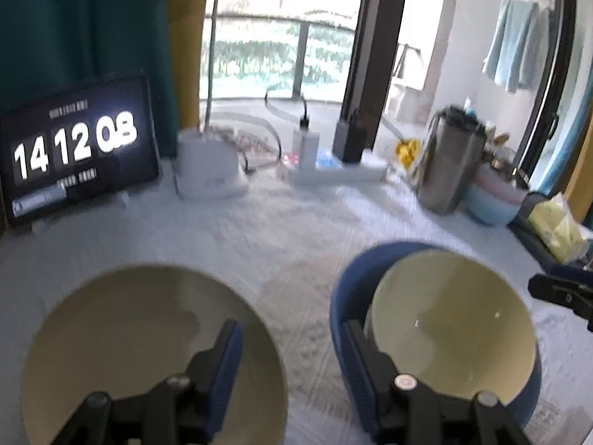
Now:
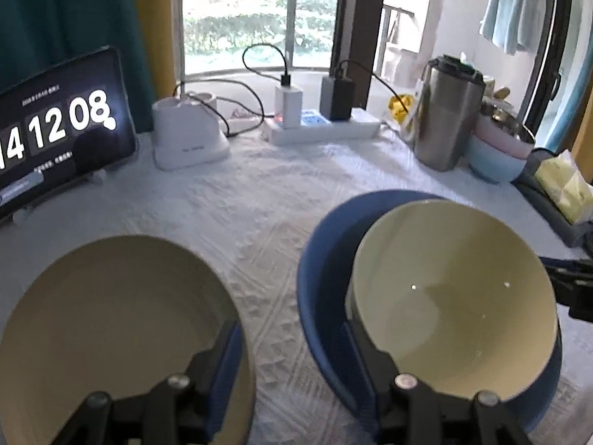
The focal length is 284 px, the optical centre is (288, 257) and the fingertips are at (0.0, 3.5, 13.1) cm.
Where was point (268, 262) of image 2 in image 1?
[288, 297]
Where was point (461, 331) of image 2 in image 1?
[455, 362]
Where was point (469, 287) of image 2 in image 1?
[464, 325]
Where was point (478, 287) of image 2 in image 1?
[472, 325]
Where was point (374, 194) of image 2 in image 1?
[390, 246]
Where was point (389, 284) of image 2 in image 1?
[397, 320]
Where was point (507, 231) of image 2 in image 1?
[497, 278]
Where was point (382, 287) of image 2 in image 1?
[391, 322]
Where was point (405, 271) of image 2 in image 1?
[410, 310]
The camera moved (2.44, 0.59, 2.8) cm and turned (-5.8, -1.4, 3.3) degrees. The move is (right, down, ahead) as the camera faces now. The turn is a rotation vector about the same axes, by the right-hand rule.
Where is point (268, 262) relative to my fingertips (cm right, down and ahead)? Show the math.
Same point in image 1: (288, 297)
Lens distortion: small
With the camera's turn undone = (288, 297) rotated by (5.8, 1.4, -3.3) degrees = (296, 268)
Shift in x = 296 − 268 = 28 px
Pixels from centre = 296 − 288 = 8 px
Depth = (focal length × move right − pixels from centre × move ahead) / shift = (284 × 2.44 − 8 × 2.8) / 28 = (692.96 − 22.4) / 28 = 670.56 / 28 = 23.9 cm
Right of the camera = (x − centre x) × depth / focal length = (268 − 288) × 23.9 / 284 = -1.7 cm
Down from the camera = (y − centre y) × depth / focal length = (262 − 257) × 23.9 / 284 = 0.4 cm
Offset = (right, down, depth) − fingertips = (-1.7, 0.4, 23.9) − (0.0, 3.5, 13.1) = (-1.7, -3.1, 10.8) cm
Would closing now pinch that exact spot? no
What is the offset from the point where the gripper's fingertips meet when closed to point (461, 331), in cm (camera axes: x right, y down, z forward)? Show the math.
Same point in image 1: (455, 362)
Lens distortion: too large to triangulate
Depth ≈ 15.7 cm
Right of the camera ≈ 11.4 cm
Down from the camera ≈ 4.8 cm
Offset = (right, down, depth) − fingertips = (11.4, 4.8, 15.7) − (0.0, 3.5, 13.1) = (11.4, 1.3, 2.6) cm
Would closing now pinch that exact spot? no
